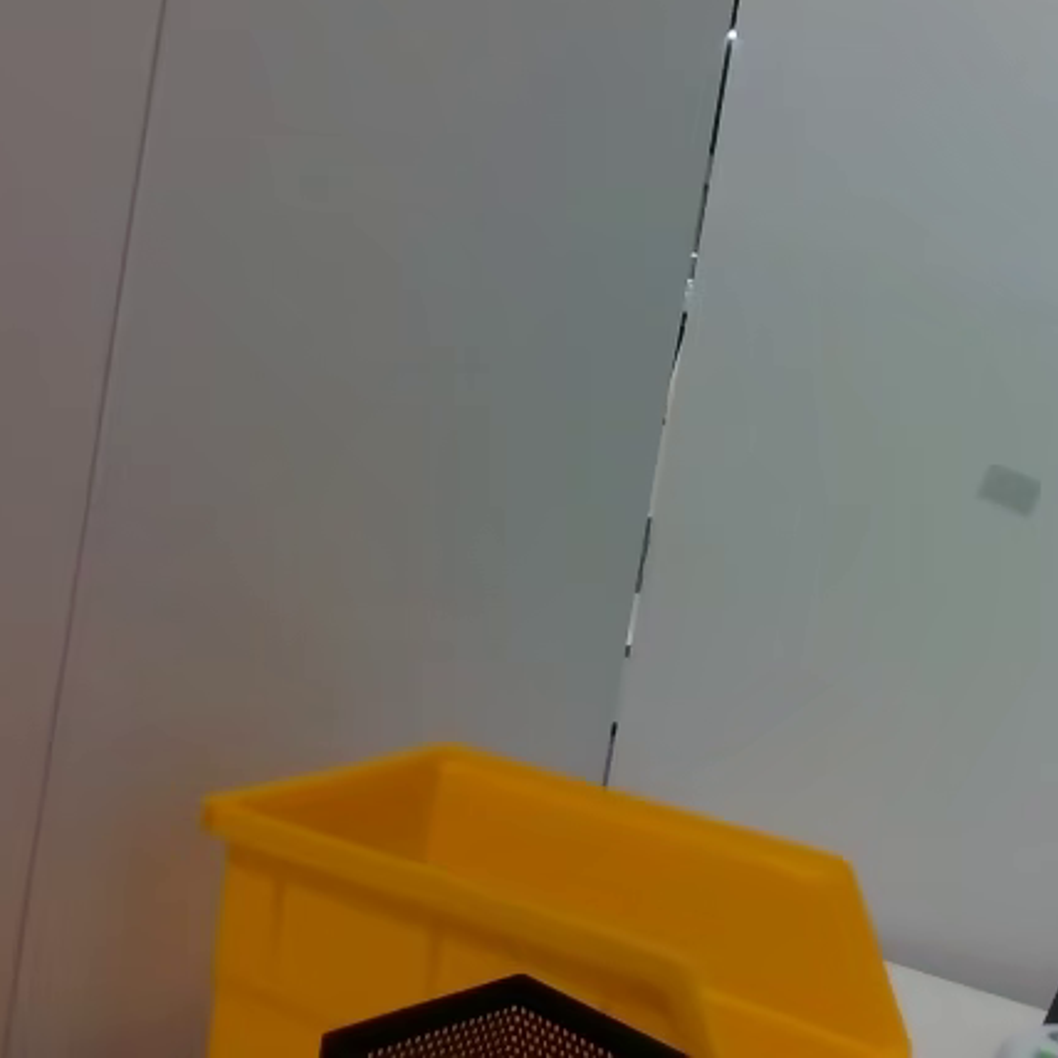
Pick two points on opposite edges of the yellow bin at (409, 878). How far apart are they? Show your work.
Actual size ≈ 21.8 cm
Opposite edges: (223, 902), (861, 902)
Size in pixels = 861 - 223 = 638 px
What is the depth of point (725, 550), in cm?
84.9
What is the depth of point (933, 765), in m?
0.819
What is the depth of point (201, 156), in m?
0.512
